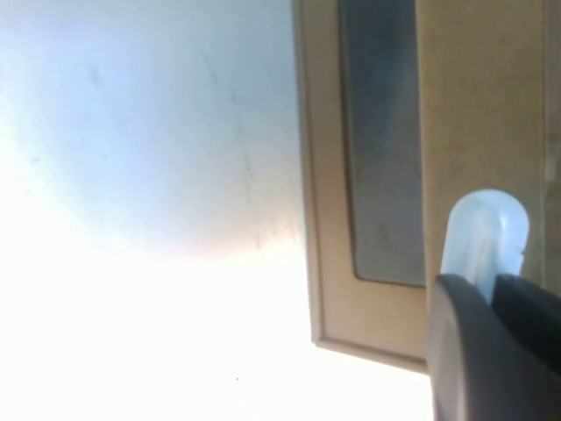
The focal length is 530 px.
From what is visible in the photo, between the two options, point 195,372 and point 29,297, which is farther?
point 195,372

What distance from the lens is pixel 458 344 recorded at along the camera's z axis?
82 millimetres

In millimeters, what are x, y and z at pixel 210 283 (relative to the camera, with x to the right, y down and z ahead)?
(-33, 36, 282)

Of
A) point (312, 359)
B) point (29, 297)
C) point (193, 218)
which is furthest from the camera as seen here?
point (312, 359)

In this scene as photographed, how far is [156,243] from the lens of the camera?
25.0 cm

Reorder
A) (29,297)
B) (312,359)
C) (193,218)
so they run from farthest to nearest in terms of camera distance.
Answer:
(312,359) > (193,218) > (29,297)

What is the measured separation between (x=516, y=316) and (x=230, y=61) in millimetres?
229

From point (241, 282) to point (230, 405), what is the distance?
68mm

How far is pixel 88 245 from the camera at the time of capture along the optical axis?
22.1 cm

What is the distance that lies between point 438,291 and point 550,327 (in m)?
0.023

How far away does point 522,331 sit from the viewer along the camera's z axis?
97mm

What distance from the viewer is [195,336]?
0.897 ft

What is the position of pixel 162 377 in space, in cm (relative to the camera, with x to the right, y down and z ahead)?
(-5.3, 7.8, 25.6)

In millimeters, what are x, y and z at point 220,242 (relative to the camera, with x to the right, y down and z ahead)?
(-29, 14, 287)

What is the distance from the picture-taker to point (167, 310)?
25.8 cm

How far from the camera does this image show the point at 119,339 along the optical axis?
9.25 inches

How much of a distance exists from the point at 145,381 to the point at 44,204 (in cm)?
9.6

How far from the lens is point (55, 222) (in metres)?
0.209

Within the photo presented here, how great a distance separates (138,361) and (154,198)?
2.97 inches

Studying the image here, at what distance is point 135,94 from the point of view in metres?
0.238

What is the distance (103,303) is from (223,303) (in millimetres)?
77

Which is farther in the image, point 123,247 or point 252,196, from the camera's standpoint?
point 252,196
